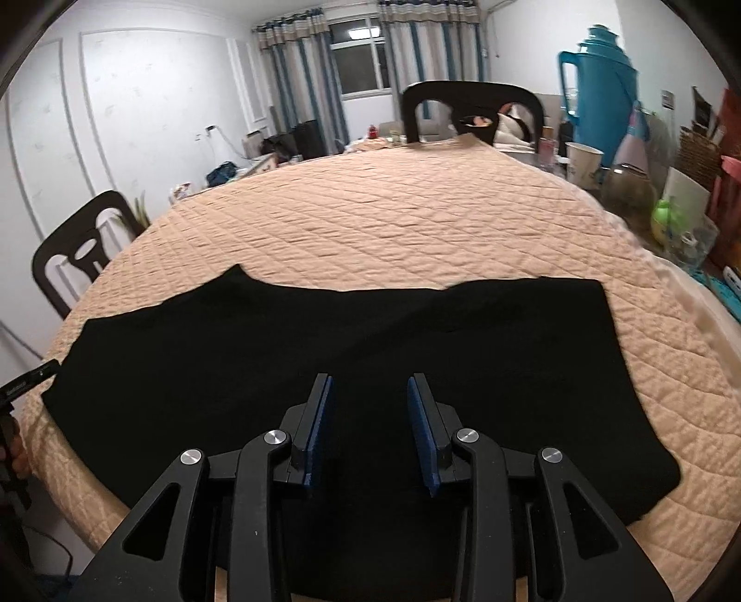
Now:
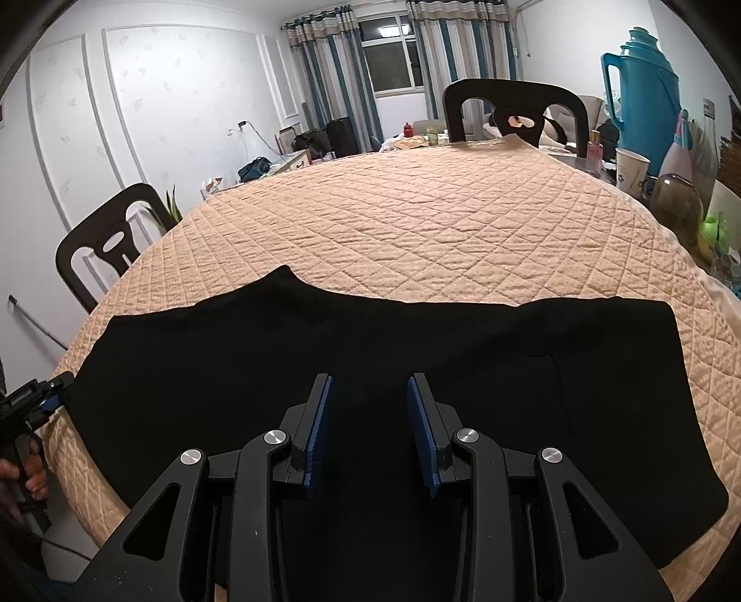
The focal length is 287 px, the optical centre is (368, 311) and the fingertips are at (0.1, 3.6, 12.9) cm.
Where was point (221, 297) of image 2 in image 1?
[183, 295]
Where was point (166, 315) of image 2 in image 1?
[135, 315]
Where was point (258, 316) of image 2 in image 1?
[213, 310]
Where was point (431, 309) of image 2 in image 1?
[365, 298]
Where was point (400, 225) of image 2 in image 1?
[345, 224]
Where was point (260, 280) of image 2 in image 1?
[217, 278]
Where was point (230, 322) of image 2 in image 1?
[190, 317]
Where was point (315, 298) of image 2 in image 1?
[261, 291]
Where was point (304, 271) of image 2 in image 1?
[256, 269]
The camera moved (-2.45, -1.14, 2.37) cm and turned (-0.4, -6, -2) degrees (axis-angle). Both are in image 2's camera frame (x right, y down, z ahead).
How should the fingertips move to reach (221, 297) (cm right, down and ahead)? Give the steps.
In image 1: (183, 295)
Lens distortion: too large to triangulate
Estimated depth ≈ 25.2 cm
Right of the camera ≈ -14.3 cm
Down from the camera ≈ -1.4 cm
Offset = (right, down, depth) - fingertips = (-14.3, -1.4, 25.2) - (0.1, 3.6, 12.9) = (-14.4, -5.0, 12.3) cm
Would closing now pinch that exact spot? no
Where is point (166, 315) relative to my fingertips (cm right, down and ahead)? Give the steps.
In image 1: (135, 315)
Lens distortion: too large to triangulate
Estimated depth ≈ 26.3 cm
Right of the camera ≈ -22.7 cm
Down from the camera ≈ 0.5 cm
Offset = (right, down, depth) - fingertips = (-22.7, 0.5, 26.3) - (0.1, 3.6, 12.9) = (-22.8, -3.1, 13.4) cm
Would closing now pinch that exact spot? no
